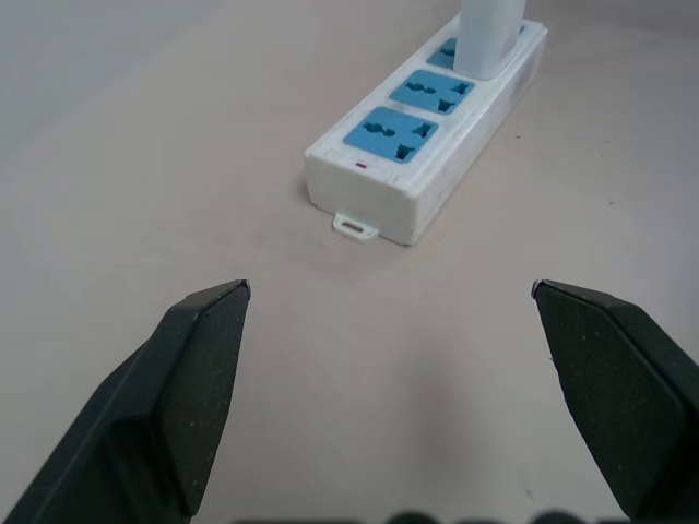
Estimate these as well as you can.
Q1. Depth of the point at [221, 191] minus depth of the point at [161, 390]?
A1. Approximately 16.9 cm

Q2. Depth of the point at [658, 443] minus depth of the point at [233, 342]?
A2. Approximately -2.9 cm

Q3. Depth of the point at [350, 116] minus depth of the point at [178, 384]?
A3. Approximately 14.3 cm

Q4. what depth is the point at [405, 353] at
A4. Approximately 16.2 cm

